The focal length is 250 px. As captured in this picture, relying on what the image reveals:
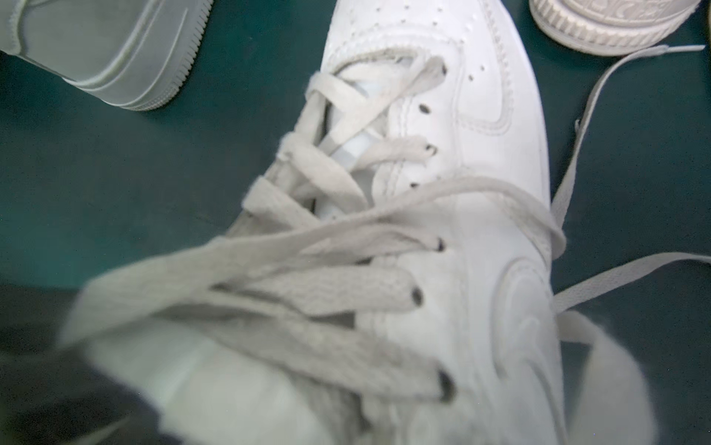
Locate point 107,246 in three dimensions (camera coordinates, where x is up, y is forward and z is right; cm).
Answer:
(-1.9, 19.6, -19.8)

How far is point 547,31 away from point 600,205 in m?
0.10

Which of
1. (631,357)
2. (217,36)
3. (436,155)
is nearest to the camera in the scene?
(436,155)

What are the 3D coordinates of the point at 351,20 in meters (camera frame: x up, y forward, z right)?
(0.078, 0.105, -0.003)

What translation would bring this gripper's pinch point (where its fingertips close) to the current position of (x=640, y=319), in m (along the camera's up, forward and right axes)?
(0.004, 0.031, 0.142)

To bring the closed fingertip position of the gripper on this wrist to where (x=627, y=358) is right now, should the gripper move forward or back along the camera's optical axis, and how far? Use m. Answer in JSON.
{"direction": "forward", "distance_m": 0.030}

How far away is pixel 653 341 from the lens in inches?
4.88

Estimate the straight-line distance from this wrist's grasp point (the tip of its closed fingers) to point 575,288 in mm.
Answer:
122

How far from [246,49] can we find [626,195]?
262mm

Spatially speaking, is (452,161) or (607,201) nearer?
(452,161)

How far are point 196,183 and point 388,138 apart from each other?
165 mm

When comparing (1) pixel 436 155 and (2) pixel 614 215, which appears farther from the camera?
(2) pixel 614 215

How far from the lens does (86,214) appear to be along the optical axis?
0.668ft

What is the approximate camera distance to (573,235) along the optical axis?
135 mm

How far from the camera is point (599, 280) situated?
5.16 inches

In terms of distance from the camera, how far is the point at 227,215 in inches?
7.02

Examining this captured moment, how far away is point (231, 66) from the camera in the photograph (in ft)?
0.64

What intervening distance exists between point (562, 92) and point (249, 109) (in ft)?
0.67

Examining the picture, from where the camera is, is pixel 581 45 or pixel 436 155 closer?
pixel 436 155

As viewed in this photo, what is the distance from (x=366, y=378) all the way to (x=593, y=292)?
14.4 cm

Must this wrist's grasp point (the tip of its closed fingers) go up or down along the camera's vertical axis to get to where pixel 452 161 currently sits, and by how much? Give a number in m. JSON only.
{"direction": "up", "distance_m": 0.069}

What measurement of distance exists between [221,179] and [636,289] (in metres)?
0.26

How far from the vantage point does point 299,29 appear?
7.31 inches

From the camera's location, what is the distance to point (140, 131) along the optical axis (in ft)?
0.67

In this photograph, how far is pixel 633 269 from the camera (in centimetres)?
12.9

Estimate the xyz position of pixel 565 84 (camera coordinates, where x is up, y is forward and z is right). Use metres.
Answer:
(0.072, 0.143, 0.119)

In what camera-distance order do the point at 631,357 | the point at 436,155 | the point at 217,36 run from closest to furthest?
the point at 436,155 < the point at 631,357 < the point at 217,36
